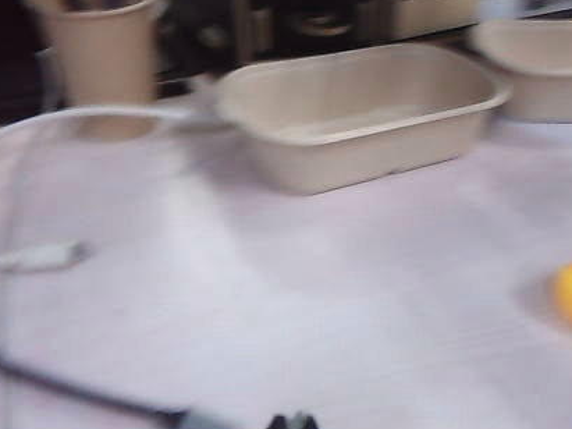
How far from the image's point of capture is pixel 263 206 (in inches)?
14.99

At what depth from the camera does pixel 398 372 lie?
0.28m

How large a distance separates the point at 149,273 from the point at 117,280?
0.050ft

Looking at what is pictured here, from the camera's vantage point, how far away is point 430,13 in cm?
48.9

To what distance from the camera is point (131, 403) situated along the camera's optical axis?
10.40 inches

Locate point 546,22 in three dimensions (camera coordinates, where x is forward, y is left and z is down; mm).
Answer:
(508, -219, -162)

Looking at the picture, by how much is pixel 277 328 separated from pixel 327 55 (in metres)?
0.22

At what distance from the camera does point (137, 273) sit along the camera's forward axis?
335 mm

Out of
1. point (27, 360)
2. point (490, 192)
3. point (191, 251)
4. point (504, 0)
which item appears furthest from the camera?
point (504, 0)

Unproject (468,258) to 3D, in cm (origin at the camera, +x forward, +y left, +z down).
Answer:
(33.7, -9.9, 2.4)

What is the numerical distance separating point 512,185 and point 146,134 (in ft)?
0.83

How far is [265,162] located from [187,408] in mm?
159

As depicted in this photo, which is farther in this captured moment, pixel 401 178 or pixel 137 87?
pixel 137 87

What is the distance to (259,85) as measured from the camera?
0.43 m

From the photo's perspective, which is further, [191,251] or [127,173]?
[127,173]

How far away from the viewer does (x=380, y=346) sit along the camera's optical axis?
11.39 inches

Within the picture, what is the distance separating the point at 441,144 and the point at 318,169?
0.293ft

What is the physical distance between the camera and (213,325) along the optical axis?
11.96 inches

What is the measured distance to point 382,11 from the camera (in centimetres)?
46.2

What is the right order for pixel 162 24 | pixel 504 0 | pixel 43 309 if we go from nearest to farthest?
pixel 43 309
pixel 504 0
pixel 162 24

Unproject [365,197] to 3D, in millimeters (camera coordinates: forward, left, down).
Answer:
(387, -49, -11)

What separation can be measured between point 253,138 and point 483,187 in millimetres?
149

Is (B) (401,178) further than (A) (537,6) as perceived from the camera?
No
